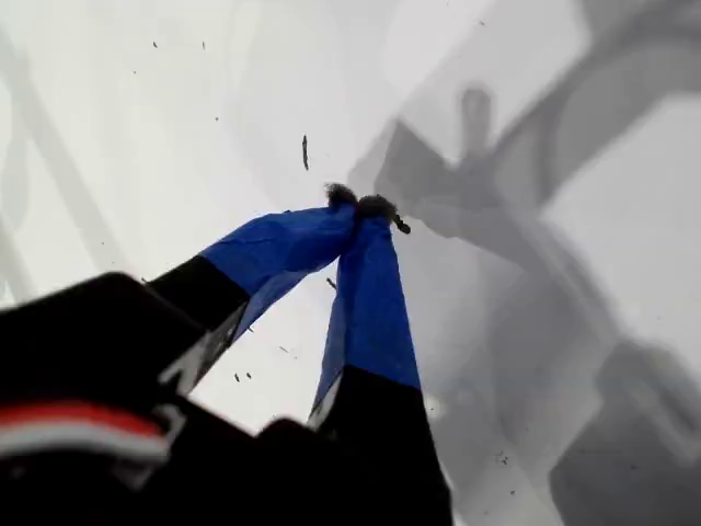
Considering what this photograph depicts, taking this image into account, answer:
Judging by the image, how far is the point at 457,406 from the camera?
17.6cm

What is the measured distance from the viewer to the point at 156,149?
0.829ft

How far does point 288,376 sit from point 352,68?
131mm

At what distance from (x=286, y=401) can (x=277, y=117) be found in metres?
0.123

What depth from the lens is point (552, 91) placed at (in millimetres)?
129

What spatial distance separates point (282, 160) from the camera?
0.196m

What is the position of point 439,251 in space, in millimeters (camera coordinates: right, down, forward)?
(28, -4, 163)

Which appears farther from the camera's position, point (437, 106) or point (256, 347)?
point (256, 347)

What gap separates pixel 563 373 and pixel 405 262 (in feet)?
0.184

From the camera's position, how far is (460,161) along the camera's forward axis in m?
0.150

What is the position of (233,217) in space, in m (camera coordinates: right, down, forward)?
(-0.048, -0.019, 0.226)

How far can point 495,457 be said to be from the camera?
6.75 inches

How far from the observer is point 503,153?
0.141 m

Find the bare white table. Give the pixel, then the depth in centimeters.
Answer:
[133,132], 26.1 centimeters

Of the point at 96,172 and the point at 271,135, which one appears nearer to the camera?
the point at 271,135

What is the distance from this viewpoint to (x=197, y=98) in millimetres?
221
